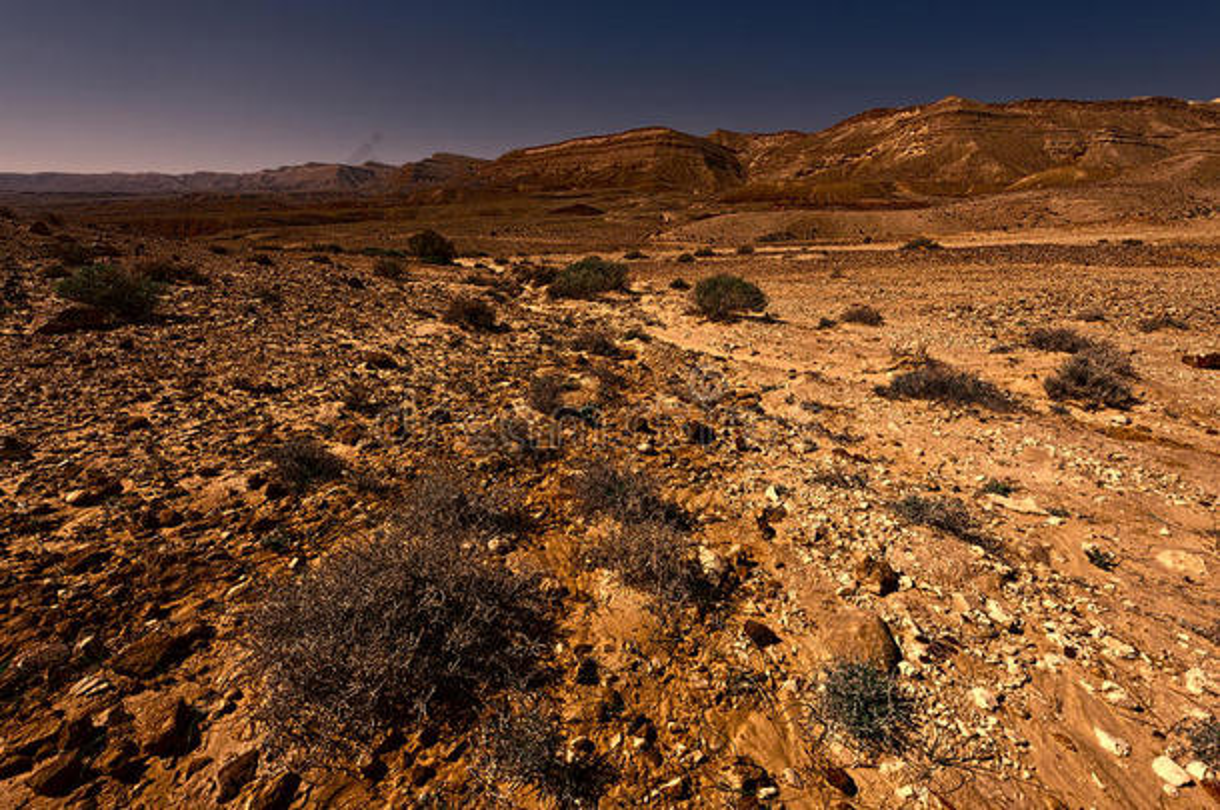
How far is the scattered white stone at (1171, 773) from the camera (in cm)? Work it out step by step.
Opposite edges: (1155, 757), (1184, 785)
Actual span ≈ 23.5 cm
Apparent span = √((1184 - 1155)² + (785 - 757)²) = 40 px
Focal length ≈ 460 px
Depth = focal length × actual span / apparent span = 460 × 23.5 / 40 = 270.2 cm
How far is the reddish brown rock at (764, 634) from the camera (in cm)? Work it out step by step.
Opposite edges: (745, 620), (774, 645)
Actual span ≈ 29.2 cm
Apparent span = √((774 - 745)² + (645 - 620)²) = 38 px
Depth = focal length × actual span / apparent span = 460 × 29.2 / 38 = 353.5 cm
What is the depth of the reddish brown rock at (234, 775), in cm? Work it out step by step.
Opposite edges: (259, 754), (216, 798)
Actual span ≈ 34.2 cm
Apparent span = √((259 - 216)² + (798 - 754)²) = 62 px
Depth = focal length × actual span / apparent span = 460 × 34.2 / 62 = 253.7 cm
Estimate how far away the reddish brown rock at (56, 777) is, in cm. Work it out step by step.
Opposite edges: (33, 792), (83, 758)
Actual span ≈ 32.1 cm
Apparent span = √((83 - 33)² + (792 - 758)²) = 60 px
Depth = focal length × actual span / apparent span = 460 × 32.1 / 60 = 246.1 cm
